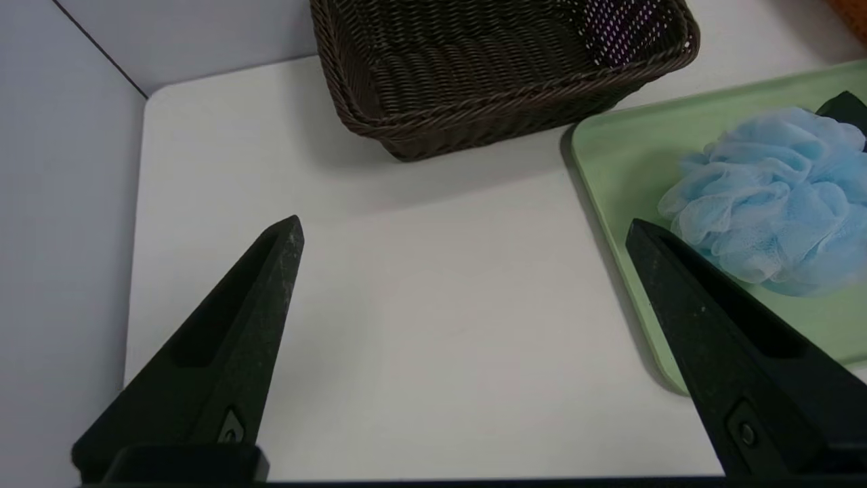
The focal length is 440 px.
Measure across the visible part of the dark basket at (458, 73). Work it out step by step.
Real size ≈ 26.0 cm
Edge pixels: (326, 80), (651, 80)
Apparent size = 651 - 326 = 325 px
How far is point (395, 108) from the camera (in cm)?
45.0
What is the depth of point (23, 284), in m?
0.30
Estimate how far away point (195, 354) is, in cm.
7.7
